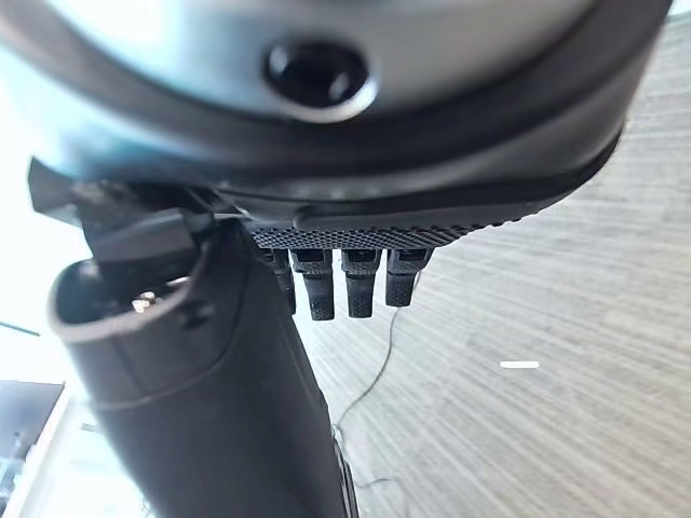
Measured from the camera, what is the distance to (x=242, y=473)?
64 mm

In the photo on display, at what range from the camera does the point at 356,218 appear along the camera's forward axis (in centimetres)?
6.7

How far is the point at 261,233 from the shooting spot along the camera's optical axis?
0.076 metres

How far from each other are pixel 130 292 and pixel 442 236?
0.071 meters

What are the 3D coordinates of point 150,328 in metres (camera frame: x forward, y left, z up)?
(0.050, 0.029, -0.009)

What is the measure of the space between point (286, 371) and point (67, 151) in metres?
0.053

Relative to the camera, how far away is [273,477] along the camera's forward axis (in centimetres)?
6.8

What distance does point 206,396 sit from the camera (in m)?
0.056

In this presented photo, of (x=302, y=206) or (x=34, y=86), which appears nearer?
(x=34, y=86)

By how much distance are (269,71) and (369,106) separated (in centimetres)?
1.4

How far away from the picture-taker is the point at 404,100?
4.6 centimetres

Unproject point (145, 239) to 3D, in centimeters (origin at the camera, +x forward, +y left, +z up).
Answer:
(5.2, 3.2, 0.5)

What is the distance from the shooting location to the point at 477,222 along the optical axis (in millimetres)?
71

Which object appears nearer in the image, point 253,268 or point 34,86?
point 34,86

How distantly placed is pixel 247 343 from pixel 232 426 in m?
0.016

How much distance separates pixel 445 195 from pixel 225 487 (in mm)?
70

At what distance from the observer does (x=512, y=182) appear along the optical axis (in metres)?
0.061

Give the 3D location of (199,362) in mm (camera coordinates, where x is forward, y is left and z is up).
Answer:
(54, 24, -15)

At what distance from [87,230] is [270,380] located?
0.132 ft

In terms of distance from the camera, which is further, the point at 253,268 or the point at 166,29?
the point at 253,268

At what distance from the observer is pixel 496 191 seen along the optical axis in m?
0.063
